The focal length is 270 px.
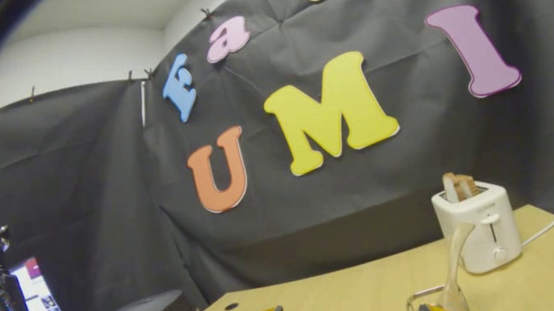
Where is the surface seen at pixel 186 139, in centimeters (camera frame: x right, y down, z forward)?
(-40.5, -9.8, 116.3)

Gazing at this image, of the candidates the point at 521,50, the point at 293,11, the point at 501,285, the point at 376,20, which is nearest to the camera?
the point at 501,285

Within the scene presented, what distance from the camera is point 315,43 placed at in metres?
0.815

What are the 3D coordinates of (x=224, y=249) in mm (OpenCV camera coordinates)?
(-221, 402, 1004)

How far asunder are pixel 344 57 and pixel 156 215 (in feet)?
3.699

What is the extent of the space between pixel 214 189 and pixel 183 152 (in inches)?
10.72

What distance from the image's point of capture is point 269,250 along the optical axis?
0.887 metres

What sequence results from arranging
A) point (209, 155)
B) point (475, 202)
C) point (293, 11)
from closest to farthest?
point (475, 202) → point (293, 11) → point (209, 155)

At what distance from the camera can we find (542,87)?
42.5cm

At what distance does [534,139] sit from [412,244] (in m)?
0.478

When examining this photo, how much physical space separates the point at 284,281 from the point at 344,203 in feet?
1.363

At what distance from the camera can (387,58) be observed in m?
0.673

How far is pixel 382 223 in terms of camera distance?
26.67 inches

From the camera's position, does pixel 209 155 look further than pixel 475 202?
Yes

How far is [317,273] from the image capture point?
0.796 metres

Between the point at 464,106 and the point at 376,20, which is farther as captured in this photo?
the point at 376,20

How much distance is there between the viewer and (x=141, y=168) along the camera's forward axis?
4.233ft

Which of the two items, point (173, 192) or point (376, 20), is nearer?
point (376, 20)

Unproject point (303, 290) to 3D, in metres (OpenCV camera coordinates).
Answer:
(0.063, 0.440, 0.697)

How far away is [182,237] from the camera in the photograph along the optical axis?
1170mm

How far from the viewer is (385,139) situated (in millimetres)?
678

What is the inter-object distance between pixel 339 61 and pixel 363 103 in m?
0.177

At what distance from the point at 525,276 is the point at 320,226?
1.925 ft
